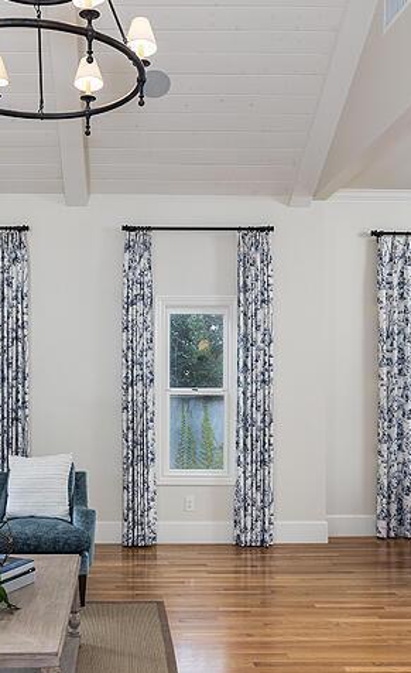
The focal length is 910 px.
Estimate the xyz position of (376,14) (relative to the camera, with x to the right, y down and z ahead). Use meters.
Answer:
(1.02, -1.93, 5.48)

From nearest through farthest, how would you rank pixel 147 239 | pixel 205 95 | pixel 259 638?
pixel 259 638
pixel 205 95
pixel 147 239

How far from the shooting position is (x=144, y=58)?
3627 mm

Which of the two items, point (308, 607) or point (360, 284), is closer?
point (308, 607)

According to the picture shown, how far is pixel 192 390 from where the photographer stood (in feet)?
24.8

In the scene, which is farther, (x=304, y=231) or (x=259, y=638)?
(x=304, y=231)

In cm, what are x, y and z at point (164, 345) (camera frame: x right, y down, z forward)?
(-34, 7, 752)

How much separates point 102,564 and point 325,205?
11.5 feet

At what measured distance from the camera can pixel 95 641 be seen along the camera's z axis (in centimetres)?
481

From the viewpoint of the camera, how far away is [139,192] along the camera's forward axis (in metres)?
7.35

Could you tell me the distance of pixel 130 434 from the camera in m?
7.28

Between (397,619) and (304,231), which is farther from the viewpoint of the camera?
(304,231)

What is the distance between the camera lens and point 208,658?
15.3 ft

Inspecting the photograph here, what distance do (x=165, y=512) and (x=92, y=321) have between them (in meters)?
1.66

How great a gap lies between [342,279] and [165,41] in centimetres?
302

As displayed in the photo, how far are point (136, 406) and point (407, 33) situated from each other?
3572 millimetres

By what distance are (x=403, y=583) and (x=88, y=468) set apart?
2.57m

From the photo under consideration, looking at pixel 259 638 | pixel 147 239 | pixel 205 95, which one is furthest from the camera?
pixel 147 239

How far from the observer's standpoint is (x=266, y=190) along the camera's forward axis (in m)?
7.37

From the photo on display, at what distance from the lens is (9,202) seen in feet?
23.9

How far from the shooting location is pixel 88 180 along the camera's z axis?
7.07 metres

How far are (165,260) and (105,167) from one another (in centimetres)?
97

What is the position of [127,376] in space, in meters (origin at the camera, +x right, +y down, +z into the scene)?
(-0.62, 0.32, 7.25)
